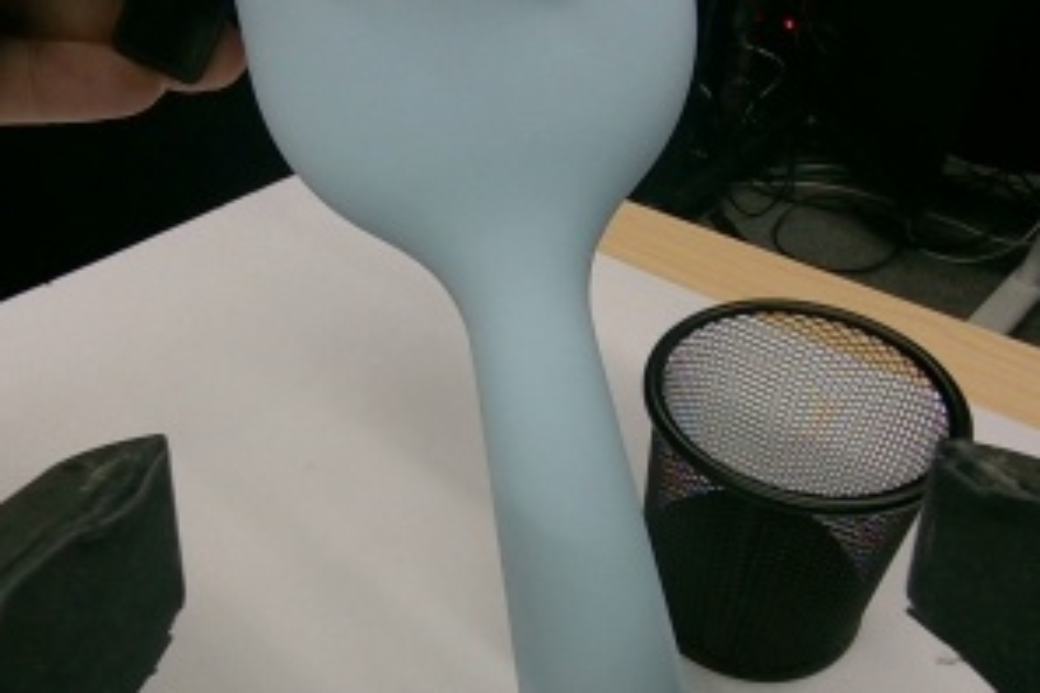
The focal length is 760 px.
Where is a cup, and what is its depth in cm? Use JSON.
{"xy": [803, 404], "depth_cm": 26.8}
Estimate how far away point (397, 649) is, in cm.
27.5
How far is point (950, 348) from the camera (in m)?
0.415
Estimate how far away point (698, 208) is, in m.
1.773
